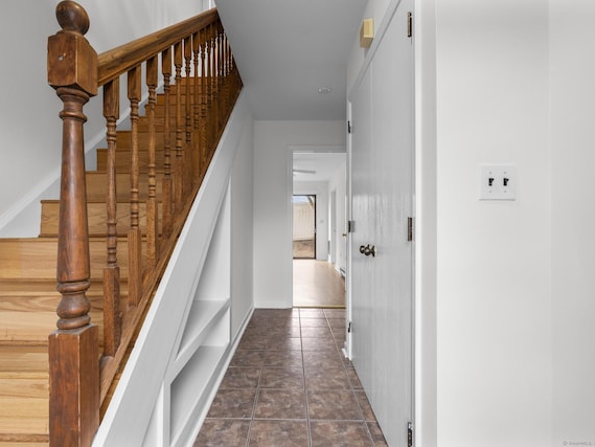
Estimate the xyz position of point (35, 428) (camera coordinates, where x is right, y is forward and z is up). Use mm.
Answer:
(-679, 855, -529)

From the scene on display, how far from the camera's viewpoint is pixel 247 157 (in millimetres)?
3654

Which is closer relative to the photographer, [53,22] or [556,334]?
[556,334]

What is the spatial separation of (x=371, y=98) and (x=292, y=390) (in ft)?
6.00

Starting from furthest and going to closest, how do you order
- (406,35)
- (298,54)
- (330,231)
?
1. (330,231)
2. (298,54)
3. (406,35)

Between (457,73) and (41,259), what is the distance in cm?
176

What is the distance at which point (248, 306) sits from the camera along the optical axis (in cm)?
374

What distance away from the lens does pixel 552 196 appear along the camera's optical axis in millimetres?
1117

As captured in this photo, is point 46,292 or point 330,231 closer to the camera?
point 46,292

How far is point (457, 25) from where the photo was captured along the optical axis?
1.12m

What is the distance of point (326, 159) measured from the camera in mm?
7071

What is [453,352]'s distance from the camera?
1131 mm

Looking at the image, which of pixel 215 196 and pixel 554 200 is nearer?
pixel 554 200

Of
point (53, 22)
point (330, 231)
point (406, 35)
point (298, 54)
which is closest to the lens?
point (406, 35)

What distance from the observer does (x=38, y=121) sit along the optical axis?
70.9 inches

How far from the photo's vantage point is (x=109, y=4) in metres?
2.34

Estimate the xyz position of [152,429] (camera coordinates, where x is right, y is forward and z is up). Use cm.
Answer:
(-54, 124, -76)

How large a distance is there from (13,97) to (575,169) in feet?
7.68

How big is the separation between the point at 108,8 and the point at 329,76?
5.83ft

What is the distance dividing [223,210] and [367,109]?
1268mm

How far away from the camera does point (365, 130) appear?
2161 millimetres

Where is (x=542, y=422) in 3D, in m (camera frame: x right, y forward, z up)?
(0.79, 1.14, -0.64)

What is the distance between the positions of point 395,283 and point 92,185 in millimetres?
1632
